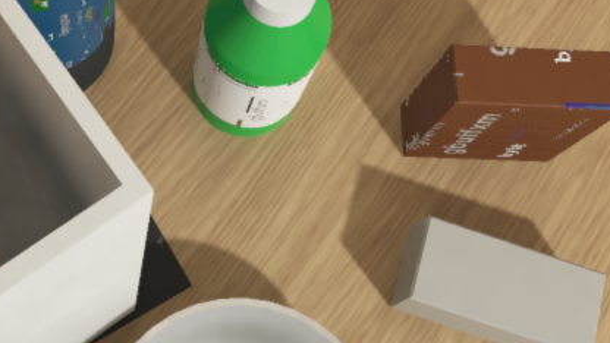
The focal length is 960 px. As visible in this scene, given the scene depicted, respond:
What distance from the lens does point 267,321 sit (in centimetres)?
44.0

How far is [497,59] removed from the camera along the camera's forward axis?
1.416 feet

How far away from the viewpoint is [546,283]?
1.509 ft

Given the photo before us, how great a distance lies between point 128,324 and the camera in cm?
45.0

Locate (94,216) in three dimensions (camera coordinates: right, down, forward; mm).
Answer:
(-53, 11, 238)

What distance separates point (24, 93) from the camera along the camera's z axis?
0.977 ft

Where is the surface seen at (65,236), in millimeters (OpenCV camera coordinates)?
(-59, 16, 236)

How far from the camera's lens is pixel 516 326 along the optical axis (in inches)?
17.79

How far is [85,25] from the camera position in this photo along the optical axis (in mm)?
405

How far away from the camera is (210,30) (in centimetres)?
40.7

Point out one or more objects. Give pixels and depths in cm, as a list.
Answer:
- block [499,290]: 45.5 cm
- bottle [260,41]: 39.5 cm
